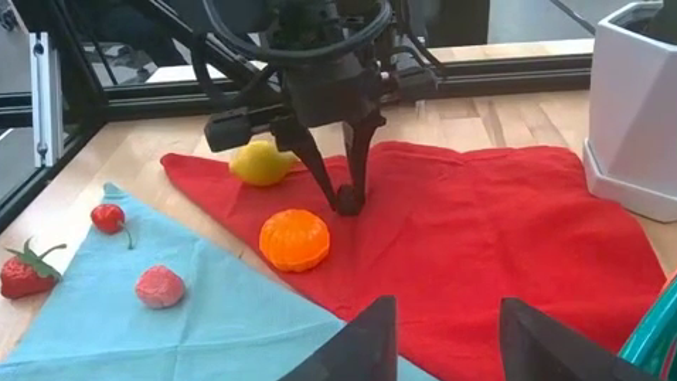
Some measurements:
(1) Determine which of the orange at (295, 240) and the lemon at (259, 165) is closer to the gripper's fingertips and name it.
Solution: the orange
(2) Imagine someone sliding the orange at (295, 240) over to the red strawberry at (30, 276). Right or left, in the image?
Solution: left
(3) To be placed on the red strawberry at (30, 276), does the lemon at (259, 165) have to go down or up in the frame?
Solution: down
(4) Is 9.2 cm forward too far, in the sense that the gripper's fingertips would go past the red strawberry at (30, 276)?
Solution: no
